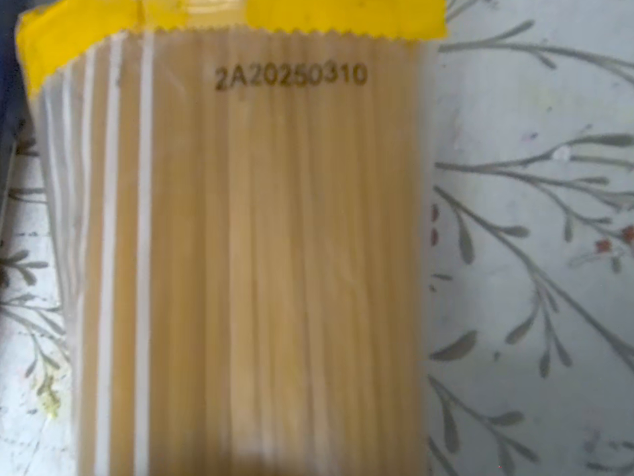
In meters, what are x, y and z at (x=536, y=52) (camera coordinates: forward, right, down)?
(0.118, 0.050, -0.040)

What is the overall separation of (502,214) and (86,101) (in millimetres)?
89

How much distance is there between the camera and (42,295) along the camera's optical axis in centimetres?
10.1

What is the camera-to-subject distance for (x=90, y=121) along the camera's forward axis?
7.0 centimetres

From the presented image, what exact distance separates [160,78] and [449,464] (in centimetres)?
9.2

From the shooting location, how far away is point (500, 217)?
110 mm

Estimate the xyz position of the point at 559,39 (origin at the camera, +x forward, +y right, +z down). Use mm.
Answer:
(119, 55, -42)

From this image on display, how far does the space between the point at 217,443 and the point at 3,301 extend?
0.075 meters

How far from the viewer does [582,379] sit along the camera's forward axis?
103mm

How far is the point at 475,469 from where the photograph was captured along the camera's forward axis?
98 millimetres

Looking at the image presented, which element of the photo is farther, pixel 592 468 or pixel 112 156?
pixel 592 468

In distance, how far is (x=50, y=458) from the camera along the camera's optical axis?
9.4 cm

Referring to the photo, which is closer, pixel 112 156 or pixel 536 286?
pixel 112 156

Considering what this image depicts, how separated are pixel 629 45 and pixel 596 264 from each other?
4.9 centimetres

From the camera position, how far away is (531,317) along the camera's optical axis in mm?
105

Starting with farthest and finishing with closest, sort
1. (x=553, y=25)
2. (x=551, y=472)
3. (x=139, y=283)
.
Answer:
(x=553, y=25) → (x=551, y=472) → (x=139, y=283)

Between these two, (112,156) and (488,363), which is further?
(488,363)

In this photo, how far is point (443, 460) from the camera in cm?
9.8

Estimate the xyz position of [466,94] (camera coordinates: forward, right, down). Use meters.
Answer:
(0.115, 0.034, -0.031)

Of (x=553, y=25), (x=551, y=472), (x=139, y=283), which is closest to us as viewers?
(x=139, y=283)

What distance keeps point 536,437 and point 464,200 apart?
0.051m

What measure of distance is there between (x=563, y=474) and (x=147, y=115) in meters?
0.106

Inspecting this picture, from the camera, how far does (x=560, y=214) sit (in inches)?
4.34
